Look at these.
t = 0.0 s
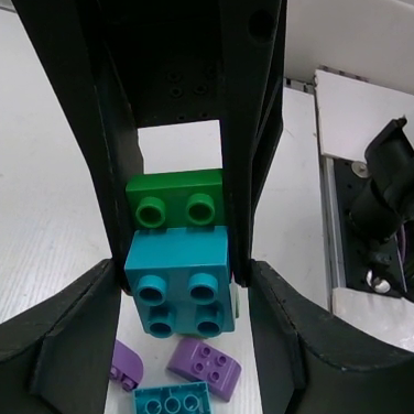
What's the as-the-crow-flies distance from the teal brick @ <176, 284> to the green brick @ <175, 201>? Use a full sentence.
Between the teal brick @ <176, 284> and the green brick @ <175, 201>, the distance is 27 millimeters.
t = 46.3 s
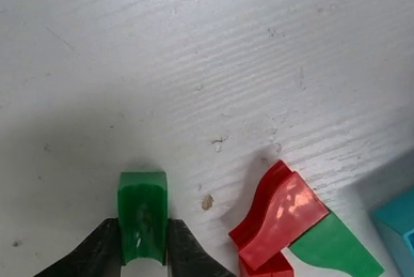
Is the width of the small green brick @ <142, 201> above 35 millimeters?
no
